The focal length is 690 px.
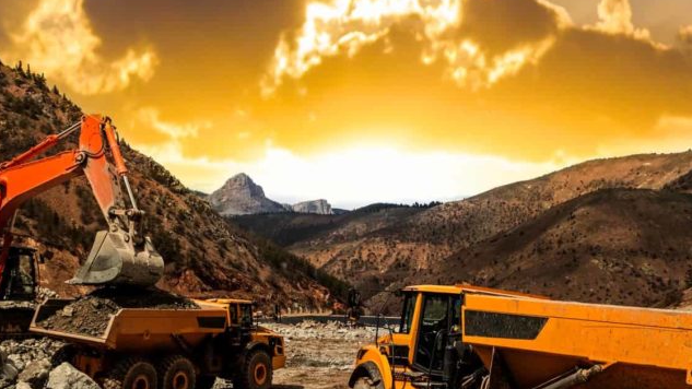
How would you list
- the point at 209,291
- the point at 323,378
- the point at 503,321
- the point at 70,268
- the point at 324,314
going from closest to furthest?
the point at 503,321 → the point at 323,378 → the point at 70,268 → the point at 209,291 → the point at 324,314

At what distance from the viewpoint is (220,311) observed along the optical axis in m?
15.6

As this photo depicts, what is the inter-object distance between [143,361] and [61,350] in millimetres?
1851

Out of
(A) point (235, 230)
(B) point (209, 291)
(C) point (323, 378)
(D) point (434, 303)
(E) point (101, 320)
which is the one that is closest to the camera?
(D) point (434, 303)

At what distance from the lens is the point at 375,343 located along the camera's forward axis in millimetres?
9729

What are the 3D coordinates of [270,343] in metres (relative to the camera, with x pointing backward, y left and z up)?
(-17.47, 1.94, -3.85)

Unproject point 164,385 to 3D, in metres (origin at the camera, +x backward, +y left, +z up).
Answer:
(-13.80, 3.71, -3.91)

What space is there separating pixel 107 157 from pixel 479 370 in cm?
1033

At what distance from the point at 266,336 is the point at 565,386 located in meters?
11.3

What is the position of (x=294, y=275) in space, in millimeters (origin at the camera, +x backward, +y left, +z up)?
(-69905, 5255, -8391)

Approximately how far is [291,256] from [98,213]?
103 ft

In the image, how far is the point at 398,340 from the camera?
30.6 feet

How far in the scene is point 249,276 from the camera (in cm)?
5911

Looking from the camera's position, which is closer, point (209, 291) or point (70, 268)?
point (70, 268)

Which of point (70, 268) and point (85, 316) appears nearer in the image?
point (85, 316)

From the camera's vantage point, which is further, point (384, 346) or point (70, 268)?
point (70, 268)

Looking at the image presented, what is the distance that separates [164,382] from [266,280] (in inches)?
1917

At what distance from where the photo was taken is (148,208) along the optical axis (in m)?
56.3

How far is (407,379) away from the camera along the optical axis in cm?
886

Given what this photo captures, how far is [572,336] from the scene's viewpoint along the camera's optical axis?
6928 millimetres

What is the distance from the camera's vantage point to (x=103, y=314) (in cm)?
1360

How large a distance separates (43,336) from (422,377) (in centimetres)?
929

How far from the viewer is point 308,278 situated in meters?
71.9
